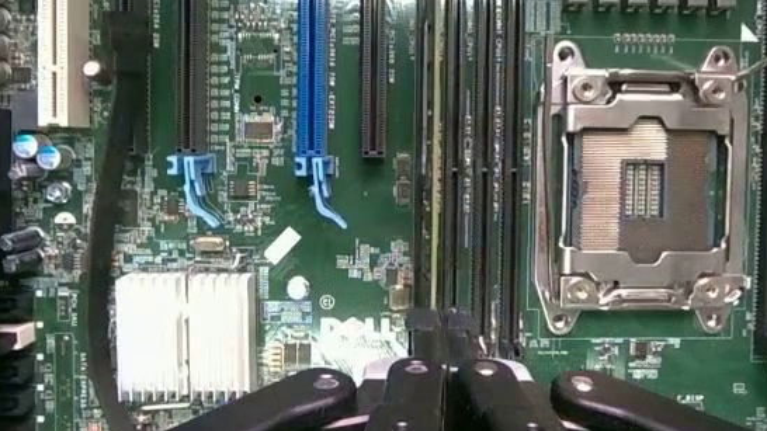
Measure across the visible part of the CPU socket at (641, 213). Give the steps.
True size ~ 8.4 cm
Opposite edges: (641, 70), (641, 308)
Size in pixels = 308 - 70 = 238 px
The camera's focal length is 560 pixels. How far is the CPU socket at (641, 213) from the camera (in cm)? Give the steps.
Depth = focal length * true size / size in pixels = 560 * 8.4 / 238 = 19.8 cm
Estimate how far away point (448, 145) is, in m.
0.193
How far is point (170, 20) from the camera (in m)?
0.190
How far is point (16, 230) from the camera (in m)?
0.191
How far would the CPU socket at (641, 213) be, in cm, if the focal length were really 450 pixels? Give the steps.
Depth = focal length * true size / size in pixels = 450 * 8.4 / 238 = 15.9 cm
